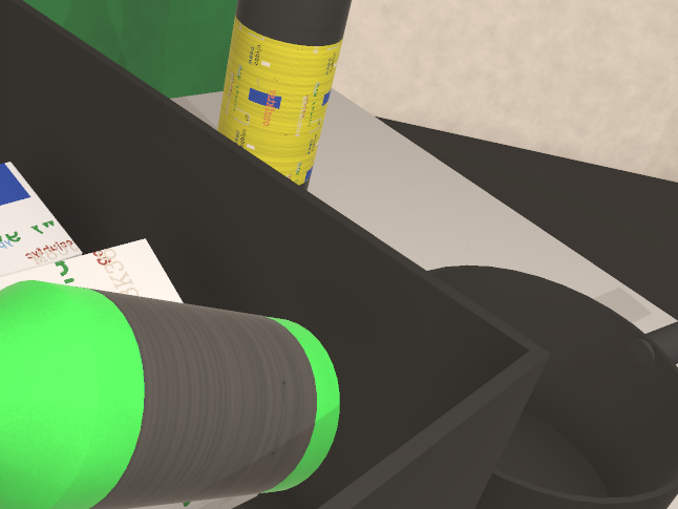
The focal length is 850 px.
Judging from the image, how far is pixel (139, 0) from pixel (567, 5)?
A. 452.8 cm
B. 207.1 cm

B.

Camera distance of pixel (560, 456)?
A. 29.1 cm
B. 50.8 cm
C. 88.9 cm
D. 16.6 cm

B.

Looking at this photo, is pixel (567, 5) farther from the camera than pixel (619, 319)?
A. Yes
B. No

A.

